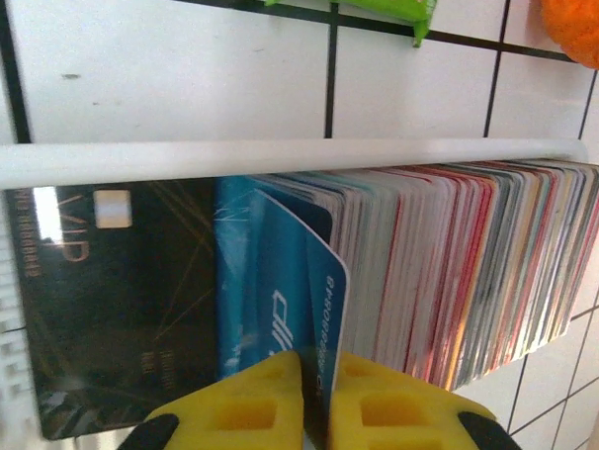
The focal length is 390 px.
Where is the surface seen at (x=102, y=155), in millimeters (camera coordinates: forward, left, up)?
(80, 40, 14)

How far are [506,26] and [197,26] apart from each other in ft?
0.50

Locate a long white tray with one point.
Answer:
(288,155)

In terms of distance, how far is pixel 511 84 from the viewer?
0.20m

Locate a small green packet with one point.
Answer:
(356, 0)

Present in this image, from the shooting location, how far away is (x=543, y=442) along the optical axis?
0.38 m

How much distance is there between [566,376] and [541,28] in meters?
0.32

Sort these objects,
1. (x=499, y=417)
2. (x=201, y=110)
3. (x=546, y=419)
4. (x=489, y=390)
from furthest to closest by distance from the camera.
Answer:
1. (x=546, y=419)
2. (x=499, y=417)
3. (x=489, y=390)
4. (x=201, y=110)

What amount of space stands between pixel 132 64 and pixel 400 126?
109 mm

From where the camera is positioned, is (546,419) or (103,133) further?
(546,419)

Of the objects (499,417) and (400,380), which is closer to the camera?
(400,380)

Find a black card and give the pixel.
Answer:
[120, 304]

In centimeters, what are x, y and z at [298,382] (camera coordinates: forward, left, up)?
(7.4, 0.0, -3.0)

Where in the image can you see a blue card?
(278, 285)

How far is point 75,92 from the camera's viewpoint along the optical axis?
0.11m

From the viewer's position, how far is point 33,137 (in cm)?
10.7

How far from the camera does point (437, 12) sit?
0.16 m

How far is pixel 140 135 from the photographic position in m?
0.12

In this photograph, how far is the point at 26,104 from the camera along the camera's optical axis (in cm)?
10.5

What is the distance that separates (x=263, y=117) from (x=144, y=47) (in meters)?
0.04

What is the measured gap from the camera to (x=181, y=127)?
0.414ft
